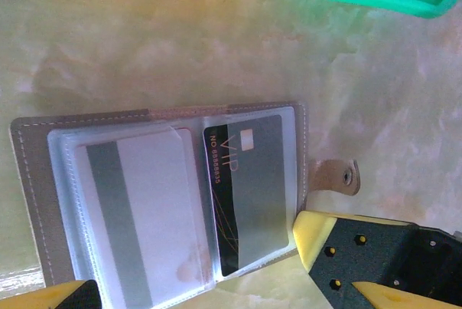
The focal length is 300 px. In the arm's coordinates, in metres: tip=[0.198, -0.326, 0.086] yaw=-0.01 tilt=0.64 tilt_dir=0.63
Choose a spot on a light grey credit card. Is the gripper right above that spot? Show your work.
Light grey credit card: pixel (149, 222)
Where the gripper would land: (157, 228)
Gap right in the picture ≈ -0.004 m
Gap up in the picture ≈ 0.003 m
Picture right, in the arm's axes = (cos(yaw), sin(yaw)) = (cos(-0.01), sin(-0.01)) = (1.000, -0.010)
Picture up, in the arm's axes = (-sin(yaw), cos(yaw)) = (0.010, 1.000)
Move = gap right × picture right + gap up × picture up = -0.004 × (1.000, -0.010) + 0.003 × (0.010, 1.000) = (-0.004, 0.003) m
Goal = tip + move = (0.198, -0.326) + (-0.004, 0.003) = (0.194, -0.323) m
Distance to move = √((-0.004)² + 0.003²) = 0.005 m
Lined up (within 0.02 m)? 0.005 < 0.02, so yes
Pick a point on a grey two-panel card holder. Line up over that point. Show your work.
Grey two-panel card holder: pixel (33, 192)
Where the gripper would land: (157, 228)
Gap right in the picture ≈ -0.052 m
Gap up in the picture ≈ 0.020 m
Picture right, in the arm's axes = (cos(yaw), sin(yaw)) = (cos(-0.01), sin(-0.01)) = (1.000, -0.010)
Picture up, in the arm's axes = (-sin(yaw), cos(yaw)) = (0.010, 1.000)
Move = gap right × picture right + gap up × picture up = -0.052 × (1.000, -0.010) + 0.020 × (0.010, 1.000) = (-0.052, 0.021) m
Goal = tip + move = (0.198, -0.326) + (-0.052, 0.021) = (0.146, -0.305) m
Distance to move = √((-0.052)² + 0.021²) = 0.056 m
Lined up before the move (within 0.02 m)? 0.056 ≥ 0.02, so no
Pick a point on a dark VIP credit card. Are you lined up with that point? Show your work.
Dark VIP credit card: pixel (252, 192)
Where the gripper would land: (157, 228)
Gap right in the picture ≈ 0.057 m
Gap up in the picture ≈ 0.014 m
Picture right, in the arm's axes = (cos(yaw), sin(yaw)) = (cos(-0.01), sin(-0.01)) = (1.000, -0.010)
Picture up, in the arm's axes = (-sin(yaw), cos(yaw)) = (0.010, 1.000)
Move = gap right × picture right + gap up × picture up = 0.057 × (1.000, -0.010) + 0.014 × (0.010, 1.000) = (0.057, 0.013) m
Goal = tip + move = (0.198, -0.326) + (0.057, 0.013) = (0.255, -0.313) m
Distance to move = √(0.057² + 0.013²) = 0.058 m
Lined up (within 0.02 m)? 0.058 ≥ 0.02, so no
